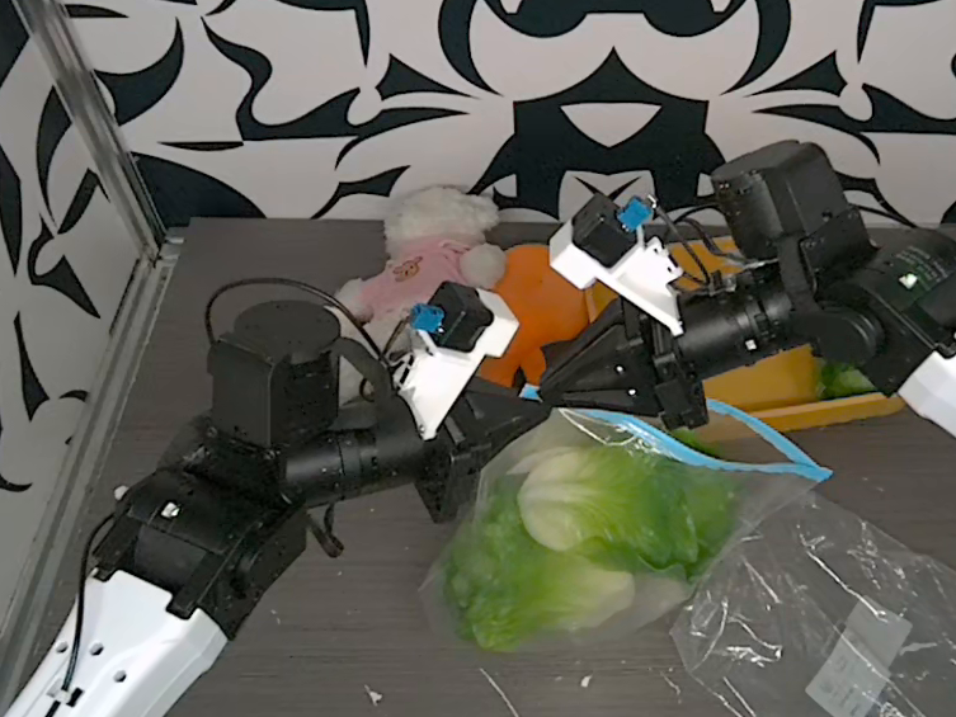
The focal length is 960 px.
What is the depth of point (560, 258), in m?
0.566
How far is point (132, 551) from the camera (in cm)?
48.4
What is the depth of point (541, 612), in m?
0.803
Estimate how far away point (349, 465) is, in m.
0.564
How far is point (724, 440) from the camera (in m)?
0.723
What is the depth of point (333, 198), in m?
1.236
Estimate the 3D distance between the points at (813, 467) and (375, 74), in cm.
68.3
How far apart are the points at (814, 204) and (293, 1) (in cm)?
70.2
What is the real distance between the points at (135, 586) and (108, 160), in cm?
82.9
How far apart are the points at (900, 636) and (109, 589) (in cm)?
69.7
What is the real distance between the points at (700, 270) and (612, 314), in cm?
7.3
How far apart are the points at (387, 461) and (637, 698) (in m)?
0.416
